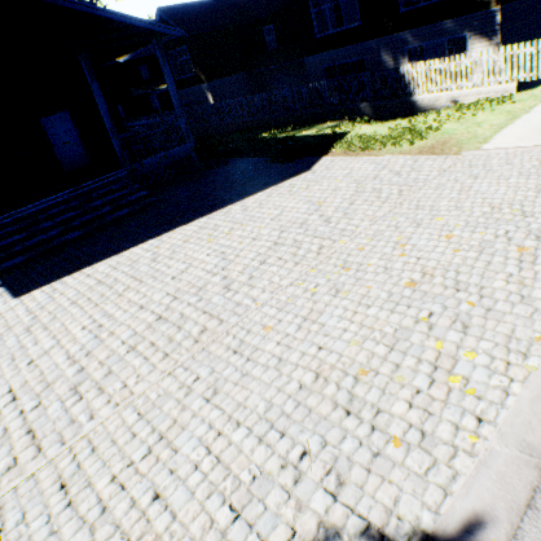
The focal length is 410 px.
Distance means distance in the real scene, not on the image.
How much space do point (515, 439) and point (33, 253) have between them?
10.7 meters

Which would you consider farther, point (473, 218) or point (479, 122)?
point (479, 122)

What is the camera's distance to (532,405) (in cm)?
347

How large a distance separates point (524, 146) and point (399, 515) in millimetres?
8091

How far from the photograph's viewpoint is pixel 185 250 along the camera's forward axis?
8.35m

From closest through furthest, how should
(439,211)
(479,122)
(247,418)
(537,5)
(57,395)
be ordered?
(247,418) < (57,395) < (439,211) < (479,122) < (537,5)

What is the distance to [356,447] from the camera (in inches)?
138

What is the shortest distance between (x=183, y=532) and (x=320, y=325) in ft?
8.37

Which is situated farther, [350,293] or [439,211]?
[439,211]

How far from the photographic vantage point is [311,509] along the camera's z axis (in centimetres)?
316

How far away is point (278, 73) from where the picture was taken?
3089 centimetres

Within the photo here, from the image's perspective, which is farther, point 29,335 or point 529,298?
point 29,335

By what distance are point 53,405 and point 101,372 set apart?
64cm

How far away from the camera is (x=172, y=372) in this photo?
16.5 ft

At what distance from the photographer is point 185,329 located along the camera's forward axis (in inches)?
227

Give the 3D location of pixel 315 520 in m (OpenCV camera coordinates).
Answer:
(0.31, 1.76, 3.09)

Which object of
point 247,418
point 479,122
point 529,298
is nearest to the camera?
point 247,418

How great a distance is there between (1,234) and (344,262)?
9015 mm

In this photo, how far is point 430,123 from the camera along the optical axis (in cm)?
1247

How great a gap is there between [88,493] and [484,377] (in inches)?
143

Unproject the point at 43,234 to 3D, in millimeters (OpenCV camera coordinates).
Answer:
(-6077, -977, 10837)

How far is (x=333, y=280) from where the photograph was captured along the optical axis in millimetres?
5896

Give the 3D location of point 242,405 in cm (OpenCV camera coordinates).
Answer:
(-28, 132, 419)
